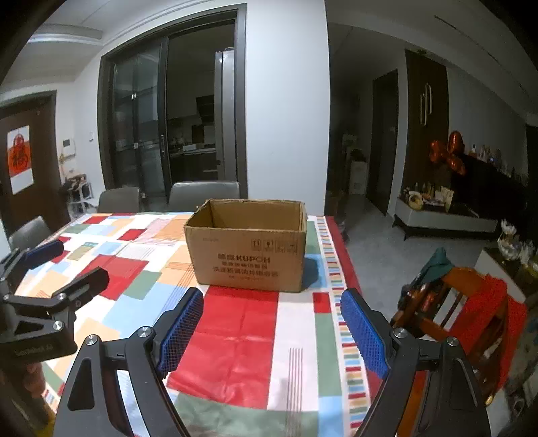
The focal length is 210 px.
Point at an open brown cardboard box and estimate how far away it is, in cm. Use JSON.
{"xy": [247, 259], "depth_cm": 39.0}
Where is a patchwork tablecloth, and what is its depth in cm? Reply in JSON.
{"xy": [235, 343], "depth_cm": 31.4}
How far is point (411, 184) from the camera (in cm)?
209.6
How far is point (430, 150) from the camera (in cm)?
181.0
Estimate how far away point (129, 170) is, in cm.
166.0
